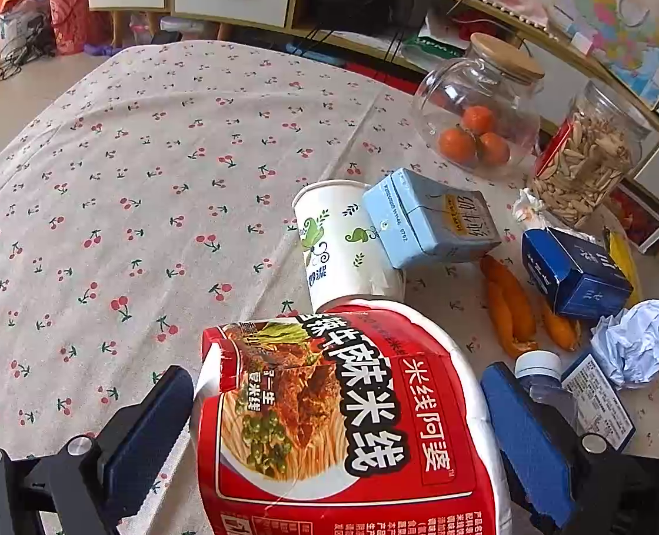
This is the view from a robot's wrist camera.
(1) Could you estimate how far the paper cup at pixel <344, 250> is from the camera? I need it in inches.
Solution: 8.2 in
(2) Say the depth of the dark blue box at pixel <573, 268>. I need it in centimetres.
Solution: 22.1 cm
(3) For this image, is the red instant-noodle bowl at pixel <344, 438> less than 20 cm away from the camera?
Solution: Yes
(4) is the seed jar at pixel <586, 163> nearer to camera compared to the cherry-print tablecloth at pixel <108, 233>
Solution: No
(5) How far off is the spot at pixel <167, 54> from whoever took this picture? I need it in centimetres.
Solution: 39.6 cm
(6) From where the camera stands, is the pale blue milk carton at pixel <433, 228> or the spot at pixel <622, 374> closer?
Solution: The pale blue milk carton at pixel <433, 228>
